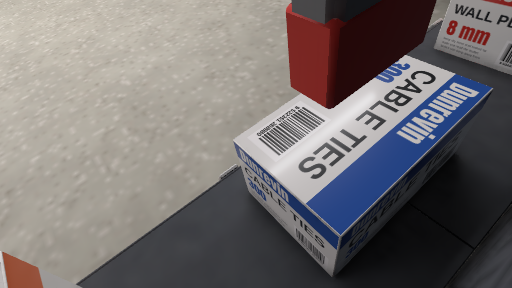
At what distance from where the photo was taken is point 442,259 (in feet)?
1.463

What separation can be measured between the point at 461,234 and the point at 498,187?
0.127 m

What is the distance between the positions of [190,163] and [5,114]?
1.611 metres

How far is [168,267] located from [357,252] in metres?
0.324

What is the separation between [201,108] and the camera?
1.800 m

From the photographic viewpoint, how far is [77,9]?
10.719 ft

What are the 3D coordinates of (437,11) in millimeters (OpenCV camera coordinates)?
(1363, -995, 2139)

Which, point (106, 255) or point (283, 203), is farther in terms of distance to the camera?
point (106, 255)

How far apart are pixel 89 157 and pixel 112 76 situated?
0.825 metres

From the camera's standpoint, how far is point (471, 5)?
2.188ft

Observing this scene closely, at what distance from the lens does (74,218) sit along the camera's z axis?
1395mm

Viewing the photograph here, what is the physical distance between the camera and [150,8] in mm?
2976

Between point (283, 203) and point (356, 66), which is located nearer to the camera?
point (356, 66)

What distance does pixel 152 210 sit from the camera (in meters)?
1.360

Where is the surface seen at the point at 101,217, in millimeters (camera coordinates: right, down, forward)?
(-746, 355, 1376)

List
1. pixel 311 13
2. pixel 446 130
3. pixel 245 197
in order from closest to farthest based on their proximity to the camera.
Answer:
pixel 311 13 → pixel 446 130 → pixel 245 197

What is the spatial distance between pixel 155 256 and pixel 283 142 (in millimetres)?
315

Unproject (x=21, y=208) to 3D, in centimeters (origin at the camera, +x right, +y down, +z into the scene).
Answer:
(-122.2, 33.6, 148.4)

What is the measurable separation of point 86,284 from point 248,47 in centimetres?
197.6

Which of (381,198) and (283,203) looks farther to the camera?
(283,203)

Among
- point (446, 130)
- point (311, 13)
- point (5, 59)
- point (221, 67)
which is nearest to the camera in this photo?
point (311, 13)

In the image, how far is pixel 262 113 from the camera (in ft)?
5.541

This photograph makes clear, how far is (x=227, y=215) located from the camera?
1.802 ft
